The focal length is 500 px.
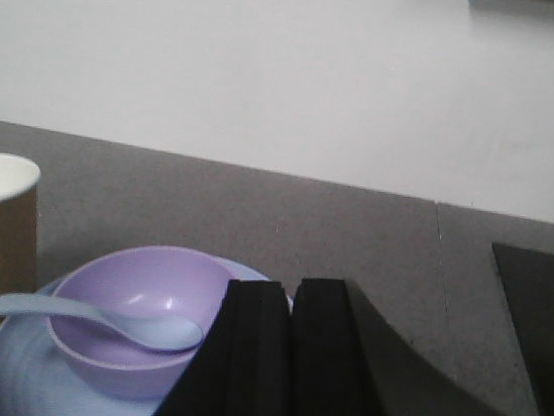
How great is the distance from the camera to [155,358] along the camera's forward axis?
37.8 cm

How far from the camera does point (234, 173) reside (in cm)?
72.5

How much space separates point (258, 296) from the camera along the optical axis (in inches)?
4.13

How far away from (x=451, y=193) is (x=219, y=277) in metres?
0.408

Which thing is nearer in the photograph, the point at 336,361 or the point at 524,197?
the point at 336,361

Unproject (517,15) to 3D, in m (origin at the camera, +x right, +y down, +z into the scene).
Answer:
(0.284, -0.228, 0.579)

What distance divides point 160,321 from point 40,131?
52.9cm

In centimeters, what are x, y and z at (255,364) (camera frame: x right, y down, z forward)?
(-0.3, 2.6, 8.5)

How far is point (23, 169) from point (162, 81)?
370 millimetres

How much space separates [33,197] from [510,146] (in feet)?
1.813

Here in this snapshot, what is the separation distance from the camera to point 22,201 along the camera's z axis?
35.8 centimetres

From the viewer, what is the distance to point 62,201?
0.607 metres

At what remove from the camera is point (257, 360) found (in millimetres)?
85

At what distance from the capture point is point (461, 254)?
57.2 cm

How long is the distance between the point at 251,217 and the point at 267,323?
20.22 inches

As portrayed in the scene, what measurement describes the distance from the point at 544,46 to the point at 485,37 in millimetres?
68

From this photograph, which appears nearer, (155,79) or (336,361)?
(336,361)

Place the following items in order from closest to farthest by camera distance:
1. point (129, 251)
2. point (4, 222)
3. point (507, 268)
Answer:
1. point (4, 222)
2. point (129, 251)
3. point (507, 268)

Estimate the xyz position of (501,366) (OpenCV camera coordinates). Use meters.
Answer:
(0.185, 0.130, 0.419)

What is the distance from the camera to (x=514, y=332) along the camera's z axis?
460 mm

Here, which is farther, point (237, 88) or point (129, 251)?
point (237, 88)

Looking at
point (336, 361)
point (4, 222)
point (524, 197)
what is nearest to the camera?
point (336, 361)

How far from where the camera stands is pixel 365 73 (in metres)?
0.649
